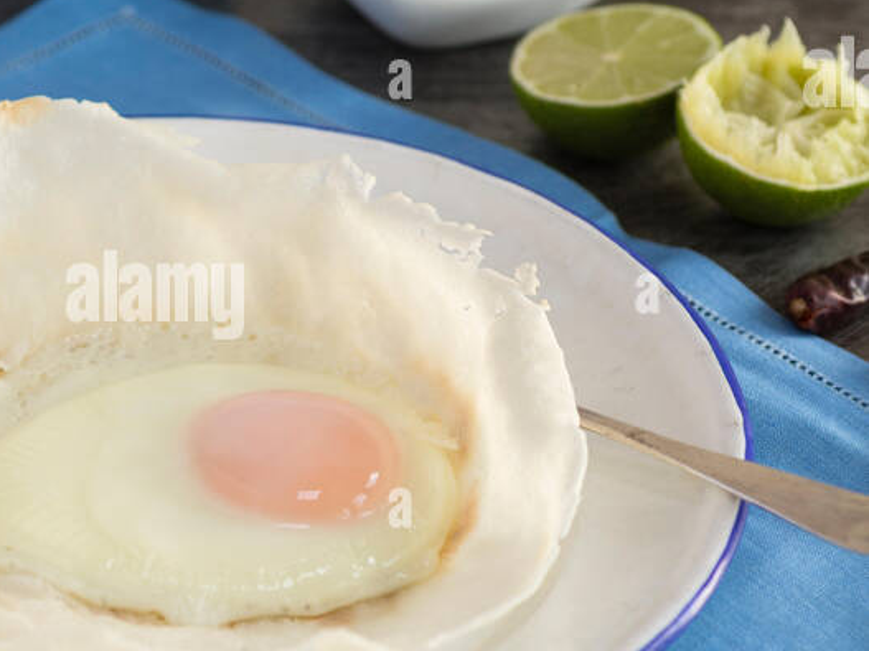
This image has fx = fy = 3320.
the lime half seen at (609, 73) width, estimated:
4.4cm.
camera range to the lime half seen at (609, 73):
69.9cm.
